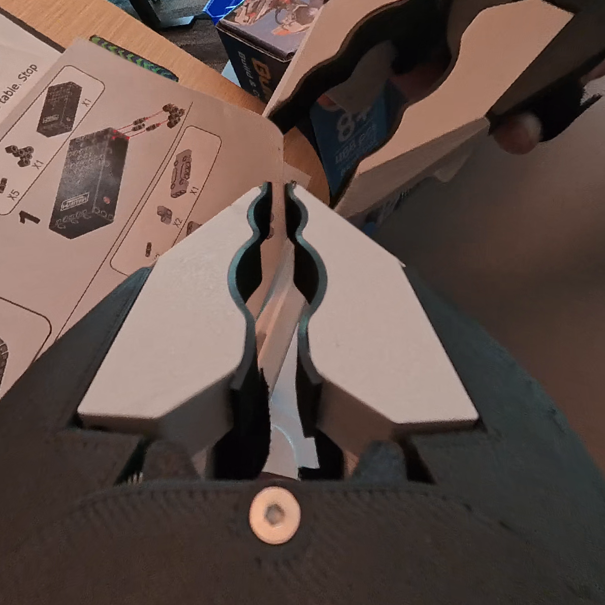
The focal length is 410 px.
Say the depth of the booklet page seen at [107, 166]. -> roughly 6.2 in
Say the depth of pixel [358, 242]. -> roughly 4.0 in
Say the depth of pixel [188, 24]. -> roughly 78.1 in
